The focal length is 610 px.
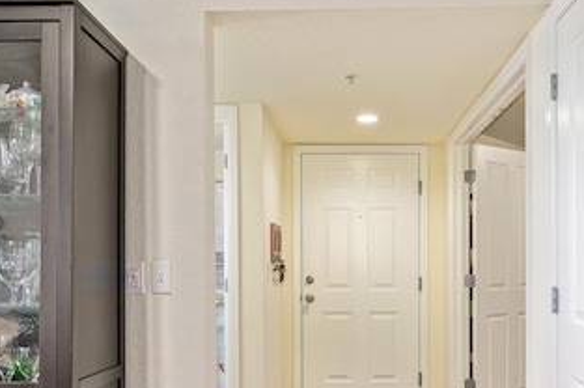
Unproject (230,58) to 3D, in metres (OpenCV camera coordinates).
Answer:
(-0.26, -0.59, 2.83)

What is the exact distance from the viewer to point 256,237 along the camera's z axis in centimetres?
359

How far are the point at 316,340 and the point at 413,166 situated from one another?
5.02 feet

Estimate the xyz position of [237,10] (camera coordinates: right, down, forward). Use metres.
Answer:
(-0.18, -0.65, 2.30)

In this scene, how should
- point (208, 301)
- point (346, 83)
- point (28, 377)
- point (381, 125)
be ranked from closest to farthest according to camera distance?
point (28, 377) < point (208, 301) < point (346, 83) < point (381, 125)

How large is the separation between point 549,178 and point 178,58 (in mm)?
1389

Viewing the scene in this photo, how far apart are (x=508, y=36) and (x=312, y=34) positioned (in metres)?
0.78

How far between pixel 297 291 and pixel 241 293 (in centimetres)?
113

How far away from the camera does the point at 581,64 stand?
6.16 feet

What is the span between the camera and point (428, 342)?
454 centimetres

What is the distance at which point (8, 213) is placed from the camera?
1.92m

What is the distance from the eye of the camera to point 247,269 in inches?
141

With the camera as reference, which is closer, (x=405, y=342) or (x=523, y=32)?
(x=523, y=32)

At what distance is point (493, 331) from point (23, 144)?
330cm

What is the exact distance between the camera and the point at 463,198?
4.14 metres

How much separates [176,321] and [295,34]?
1209 mm

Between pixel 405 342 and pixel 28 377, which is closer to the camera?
pixel 28 377

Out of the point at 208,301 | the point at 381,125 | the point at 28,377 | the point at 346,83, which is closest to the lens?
the point at 28,377

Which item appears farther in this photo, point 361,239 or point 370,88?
point 361,239

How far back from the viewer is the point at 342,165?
15.4 feet

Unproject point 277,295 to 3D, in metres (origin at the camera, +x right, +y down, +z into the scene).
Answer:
(-0.09, 0.68, 4.03)

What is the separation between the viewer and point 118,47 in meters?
2.23

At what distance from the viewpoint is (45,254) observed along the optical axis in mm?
1813
